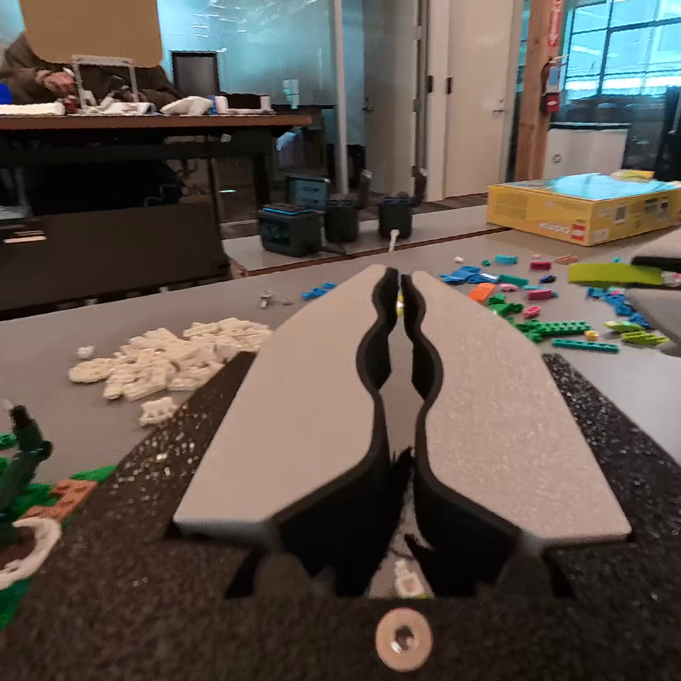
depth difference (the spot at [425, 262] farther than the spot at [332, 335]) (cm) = 44.9
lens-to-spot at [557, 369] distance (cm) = 8.7
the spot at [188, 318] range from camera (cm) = 42.8
